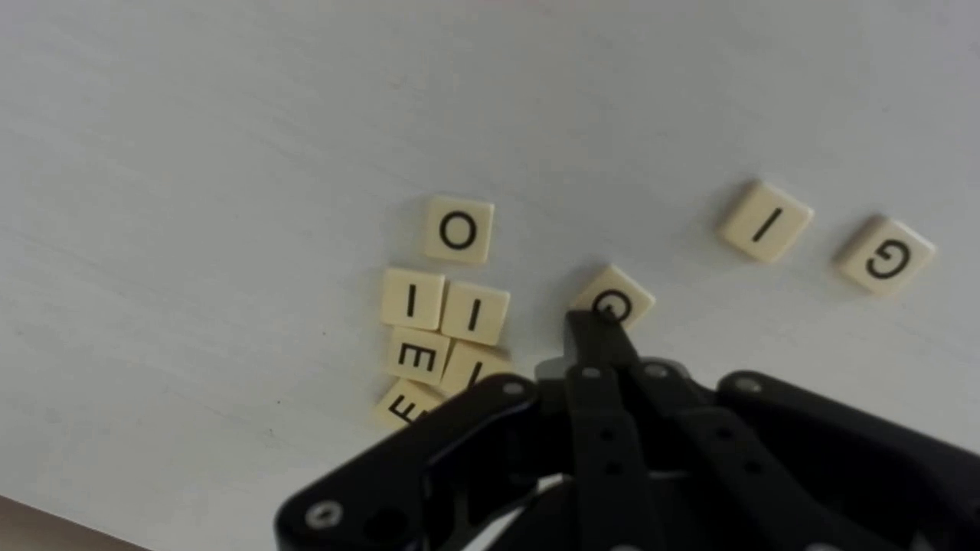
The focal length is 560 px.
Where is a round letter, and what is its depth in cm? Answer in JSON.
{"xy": [619, 299], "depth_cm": 16.9}
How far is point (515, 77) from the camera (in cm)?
14.7
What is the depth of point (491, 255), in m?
0.17
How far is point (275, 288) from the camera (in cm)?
17.6
